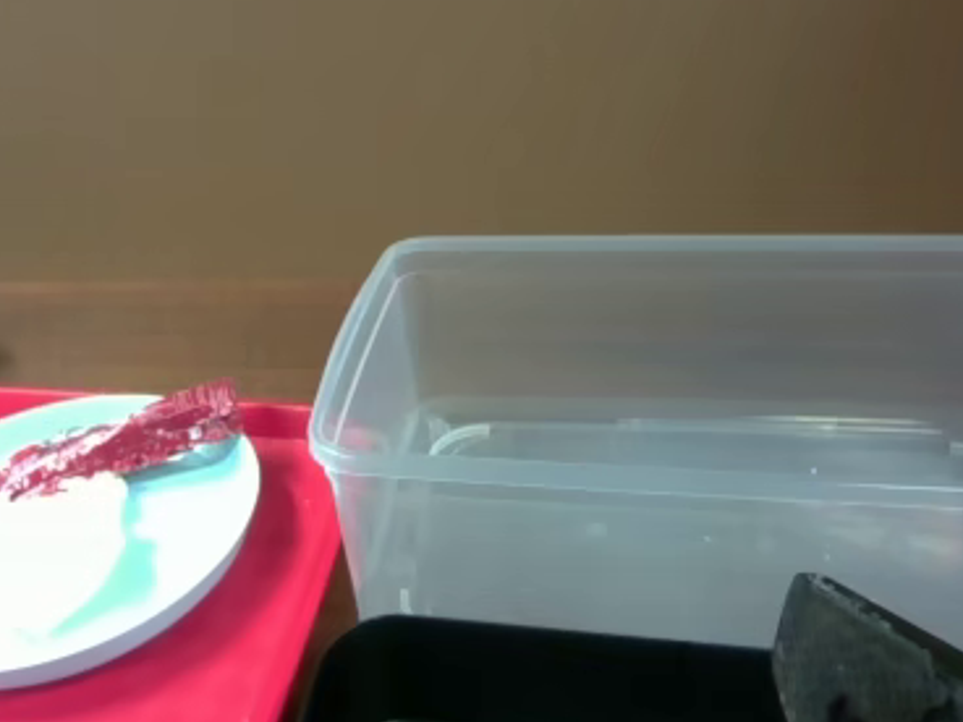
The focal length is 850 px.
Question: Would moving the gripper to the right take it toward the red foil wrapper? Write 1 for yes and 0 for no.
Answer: 0

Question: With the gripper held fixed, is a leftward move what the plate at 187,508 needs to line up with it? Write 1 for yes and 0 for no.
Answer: 0

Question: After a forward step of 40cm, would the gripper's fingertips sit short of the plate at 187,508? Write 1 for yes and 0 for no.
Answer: 0

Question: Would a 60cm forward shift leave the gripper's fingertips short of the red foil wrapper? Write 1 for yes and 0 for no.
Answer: 0

